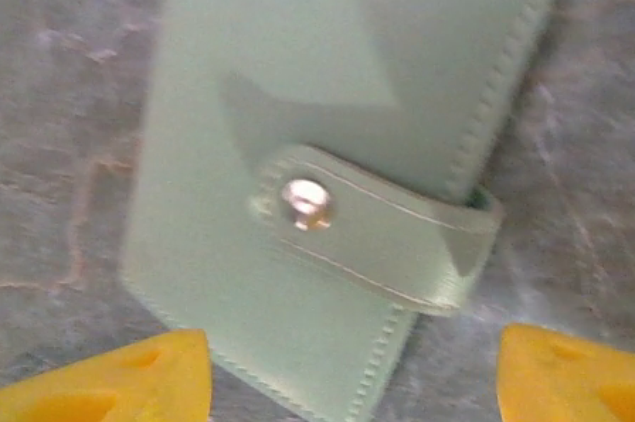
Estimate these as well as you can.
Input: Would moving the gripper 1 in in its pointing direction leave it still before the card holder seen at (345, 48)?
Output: Yes
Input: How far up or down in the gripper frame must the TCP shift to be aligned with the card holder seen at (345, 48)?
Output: Up: 1.6 in
